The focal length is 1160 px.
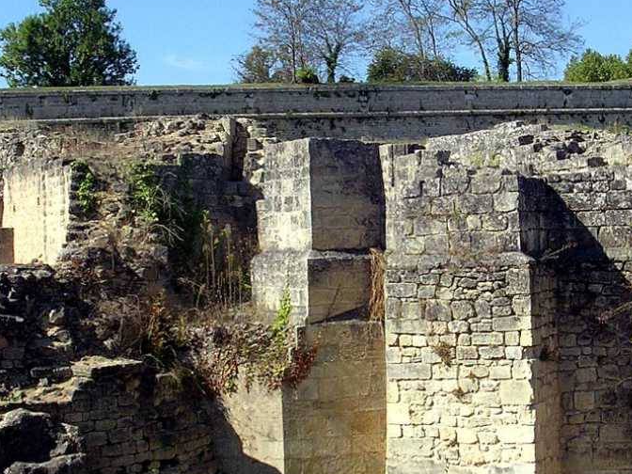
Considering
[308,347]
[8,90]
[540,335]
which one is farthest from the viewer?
[8,90]

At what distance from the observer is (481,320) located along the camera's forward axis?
31.2 feet

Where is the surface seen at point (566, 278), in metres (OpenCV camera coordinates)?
(2.15, 0.36, 9.80)

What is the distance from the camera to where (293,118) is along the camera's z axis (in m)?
26.0

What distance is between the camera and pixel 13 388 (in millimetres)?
11158

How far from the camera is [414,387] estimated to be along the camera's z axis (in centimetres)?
978

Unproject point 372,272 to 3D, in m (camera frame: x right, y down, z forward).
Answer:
(0.58, 0.36, 11.85)

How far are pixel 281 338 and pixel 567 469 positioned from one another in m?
3.27

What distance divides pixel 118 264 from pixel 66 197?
3.85ft

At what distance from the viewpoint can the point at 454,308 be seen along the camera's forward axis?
31.5 ft

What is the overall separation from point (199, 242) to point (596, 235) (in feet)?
16.1

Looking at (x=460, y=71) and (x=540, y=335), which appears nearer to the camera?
(x=540, y=335)

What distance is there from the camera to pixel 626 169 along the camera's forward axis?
1446cm

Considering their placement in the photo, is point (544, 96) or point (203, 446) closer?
point (203, 446)

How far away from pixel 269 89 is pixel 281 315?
1469 cm

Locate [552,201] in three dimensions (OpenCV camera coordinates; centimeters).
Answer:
(205, -31, 991)

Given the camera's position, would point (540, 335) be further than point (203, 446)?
No

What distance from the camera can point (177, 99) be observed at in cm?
2569

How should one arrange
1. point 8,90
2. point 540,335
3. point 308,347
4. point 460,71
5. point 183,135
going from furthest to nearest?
point 460,71 → point 8,90 → point 183,135 → point 308,347 → point 540,335

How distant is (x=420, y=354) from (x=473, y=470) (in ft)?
3.48

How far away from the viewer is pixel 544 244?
980 centimetres

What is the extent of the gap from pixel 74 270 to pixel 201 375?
5.71 feet

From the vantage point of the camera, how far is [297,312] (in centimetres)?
1173
